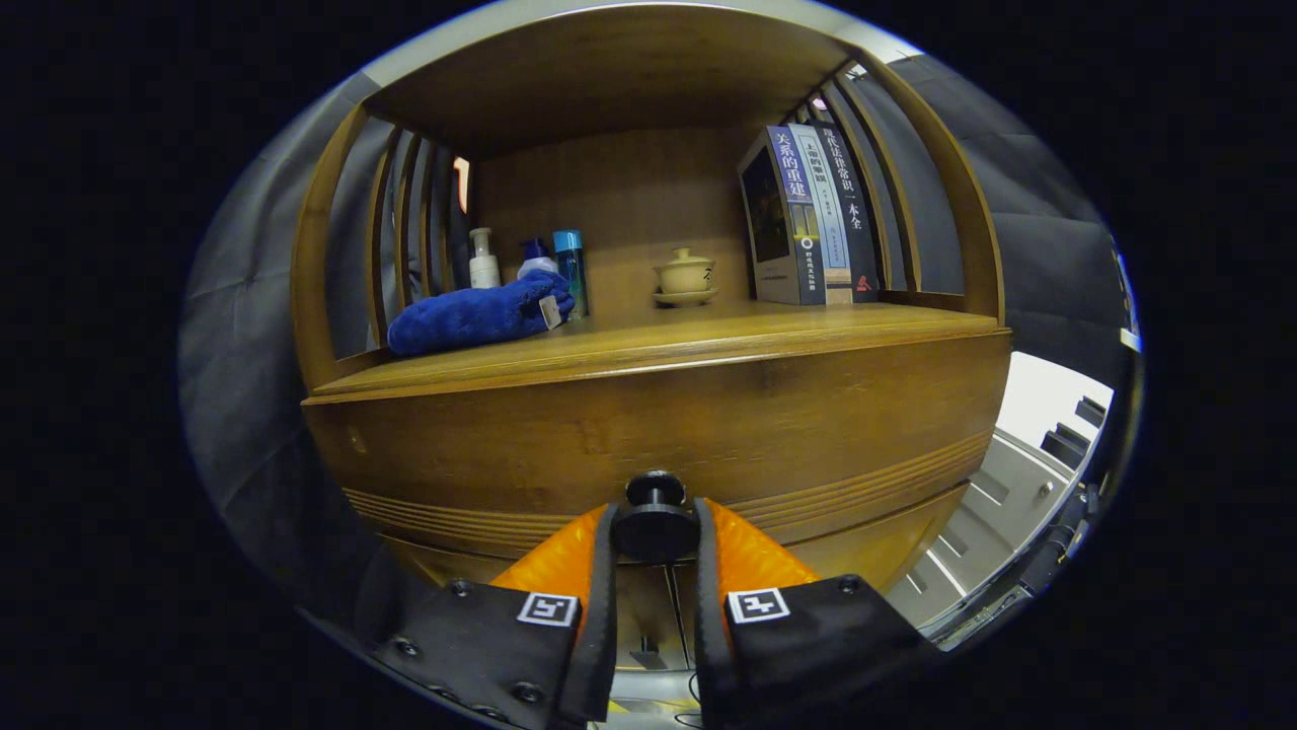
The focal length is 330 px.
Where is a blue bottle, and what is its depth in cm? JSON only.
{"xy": [569, 257], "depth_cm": 43.9}
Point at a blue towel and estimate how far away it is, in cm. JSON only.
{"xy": [466, 317], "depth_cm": 26.2}
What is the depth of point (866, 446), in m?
0.150
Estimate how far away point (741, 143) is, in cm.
43.3
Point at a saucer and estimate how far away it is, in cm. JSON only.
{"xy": [691, 297], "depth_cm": 42.7}
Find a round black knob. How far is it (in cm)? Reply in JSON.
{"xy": [655, 530], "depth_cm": 11.6}
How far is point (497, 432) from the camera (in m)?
0.145
